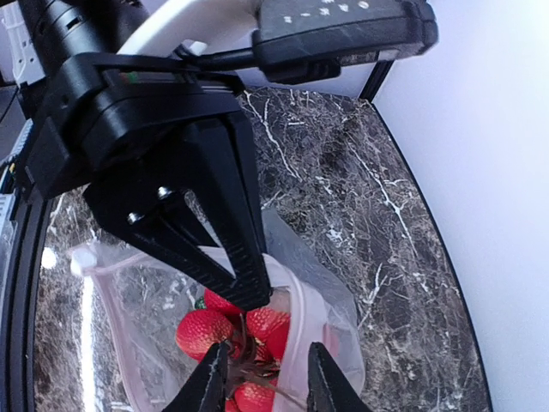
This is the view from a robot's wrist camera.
Work out how far pixel (262,15) is from the camera's viewpoint. Give it in centimetres. Roughly is fine. Reply in plain English.
Answer: Looks like 7 centimetres.
Need depth of pixel (426,236) from the camera. Give it in centimetres. Roughly is fine. Reply in plain English.
Answer: It's 52 centimetres away.
How much distance separates the camera from pixel (39,209), in centimetres? Roughly is fine. Reply in plain English.
Answer: Roughly 37 centimetres.
Would you say pixel (109,107) is behind pixel (404,287), depth-wise, from the camera's view? Yes or no?
Answer: no
distance camera pixel (114,138)
Give it in centimetres. Roughly is fine. Reply in plain English.
Answer: It's about 6 centimetres away.
What depth does the camera see pixel (359,352) at, in centimetres? Roughly is fine. Reply in plain English.
Answer: Somewhere near 37 centimetres.
